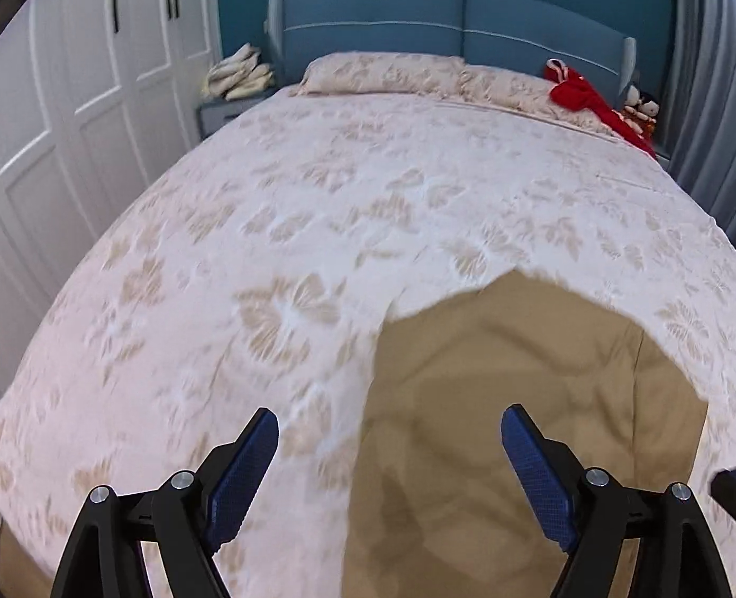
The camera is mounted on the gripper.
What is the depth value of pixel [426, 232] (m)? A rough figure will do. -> Its depth is about 0.46 m.
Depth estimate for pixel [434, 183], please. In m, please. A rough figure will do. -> The camera is 0.56 m from pixel [434, 183].
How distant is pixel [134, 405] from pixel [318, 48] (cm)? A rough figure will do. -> Just about 162 cm.
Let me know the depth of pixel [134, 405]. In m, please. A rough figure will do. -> It's roughly 0.27 m from the lens.
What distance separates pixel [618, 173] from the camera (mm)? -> Its depth is about 702 mm.
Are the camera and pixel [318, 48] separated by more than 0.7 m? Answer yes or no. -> Yes.
